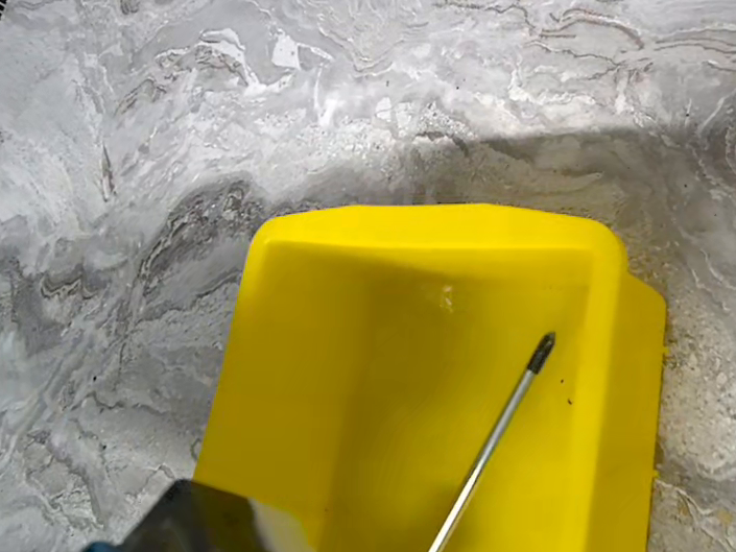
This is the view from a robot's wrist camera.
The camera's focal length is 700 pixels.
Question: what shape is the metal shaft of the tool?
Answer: it's a long, thin, straight rod.

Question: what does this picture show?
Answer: a yellow plastic bin with a screwdriver in it sits on a grey and white marbled surface, with a blurry dark object at the lower left edge.

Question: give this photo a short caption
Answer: screwdriver in a yellow bin

Question: I'd like to know the distance between the bin at [399, 341] and pixel [448, 245]. (Unit: millimetres) Digits only.
Answer: 107

Question: Quick one: depth of pixel [217, 165] in millimetres? Digits only.
Answer: 500

